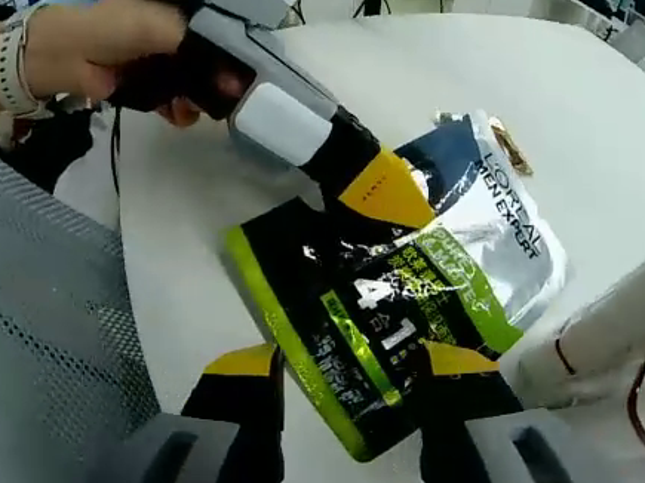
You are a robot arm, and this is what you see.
(1) pixel x=230, y=51 further than 5 cm from cam
(Y/N)
Solution: Y
(2) Tell me the distance between the camera and pixel x=233, y=316.
Solution: About 13.9 cm
(3) How far away does pixel x=150, y=117 sit from the point where this was shot?
Solution: About 22.3 cm
(4) What distance is pixel x=181, y=337 from the camera at?
Solution: About 13.3 cm
(5) Pixel x=518, y=325 and pixel x=313, y=33: which one is nearer to the camera?
Solution: Pixel x=518, y=325
(6) Distance between pixel x=313, y=33 and pixel x=525, y=262 please
Solution: About 32.5 cm
(7) Could you estimate how far pixel x=525, y=262 is from the camera?
Solution: About 14.1 cm
(8) Can you estimate how far pixel x=233, y=316 is from pixel x=230, y=51?
Solution: About 11.0 cm
